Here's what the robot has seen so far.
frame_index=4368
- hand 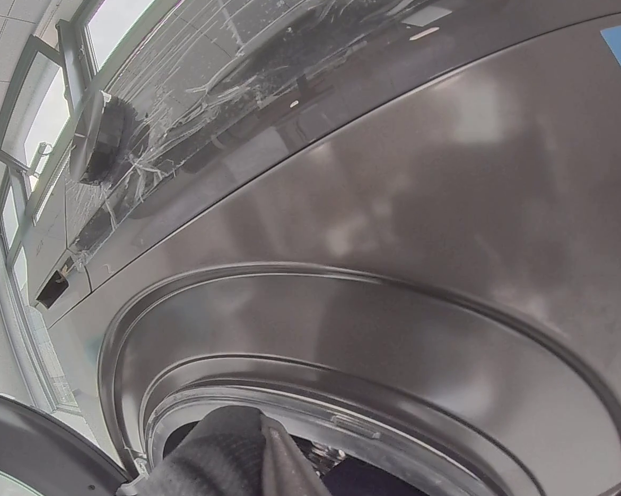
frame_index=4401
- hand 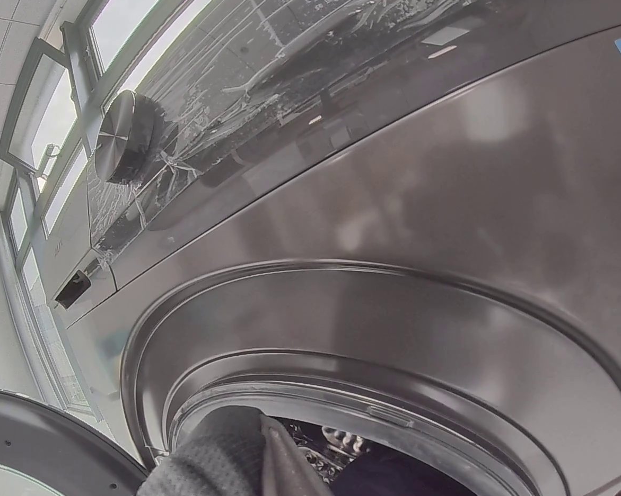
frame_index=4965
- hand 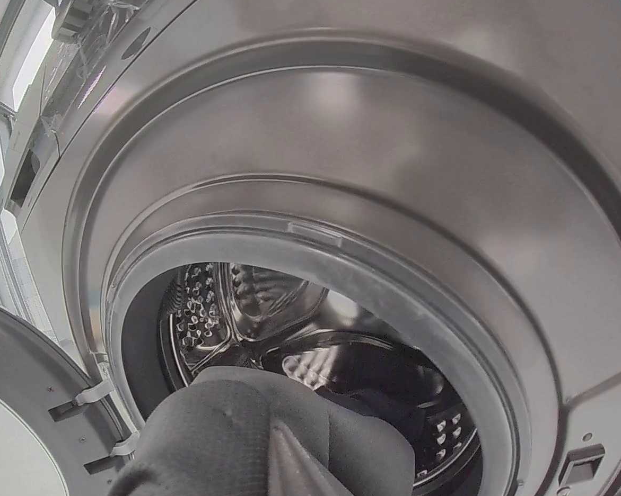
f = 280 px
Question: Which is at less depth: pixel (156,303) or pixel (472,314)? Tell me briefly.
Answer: Pixel (472,314), by the look of it.

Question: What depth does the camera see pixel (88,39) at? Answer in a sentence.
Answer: Pixel (88,39) sits about 9.9 centimeters away.

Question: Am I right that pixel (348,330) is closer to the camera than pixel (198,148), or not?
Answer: No

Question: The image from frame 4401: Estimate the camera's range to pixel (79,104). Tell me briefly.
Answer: Approximately 107.6 centimeters.

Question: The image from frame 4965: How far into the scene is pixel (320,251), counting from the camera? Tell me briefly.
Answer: Somewhere near 10.5 centimeters.

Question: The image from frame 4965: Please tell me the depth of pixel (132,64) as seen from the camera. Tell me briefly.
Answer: Roughly 10.2 centimeters.

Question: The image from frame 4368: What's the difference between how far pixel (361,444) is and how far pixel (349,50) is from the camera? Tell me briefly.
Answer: Estimated 3.0 centimeters.

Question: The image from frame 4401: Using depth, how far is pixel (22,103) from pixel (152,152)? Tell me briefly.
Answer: Approximately 235.0 centimeters.

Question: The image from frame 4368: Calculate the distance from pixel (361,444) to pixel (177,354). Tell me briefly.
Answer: Close to 11.7 centimeters.

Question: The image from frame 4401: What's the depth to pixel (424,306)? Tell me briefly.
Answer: Somewhere near 10.8 centimeters.

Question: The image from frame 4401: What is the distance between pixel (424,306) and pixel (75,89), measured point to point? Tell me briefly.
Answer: Estimated: 188.5 centimeters.

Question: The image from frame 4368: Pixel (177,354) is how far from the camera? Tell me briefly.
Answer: About 14.9 centimeters.

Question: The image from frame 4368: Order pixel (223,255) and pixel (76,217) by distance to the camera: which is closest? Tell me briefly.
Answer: Pixel (223,255).

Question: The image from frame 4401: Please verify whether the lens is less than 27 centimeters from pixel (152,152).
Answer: Yes

